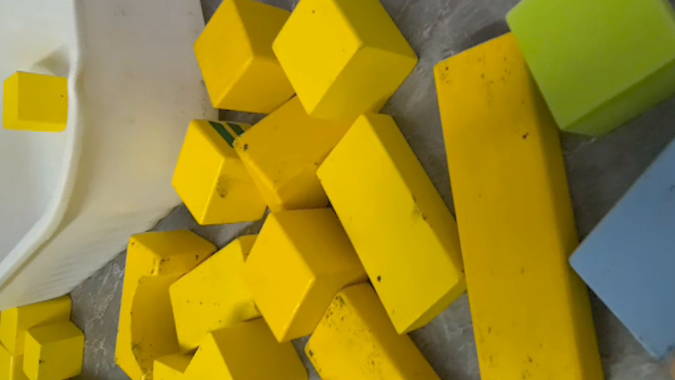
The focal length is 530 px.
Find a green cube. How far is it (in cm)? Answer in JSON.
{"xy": [610, 53], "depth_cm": 11.0}
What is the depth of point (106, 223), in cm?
22.6
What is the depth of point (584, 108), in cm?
11.4
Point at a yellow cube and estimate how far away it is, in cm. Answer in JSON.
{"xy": [341, 47], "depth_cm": 15.9}
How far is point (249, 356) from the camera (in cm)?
19.7
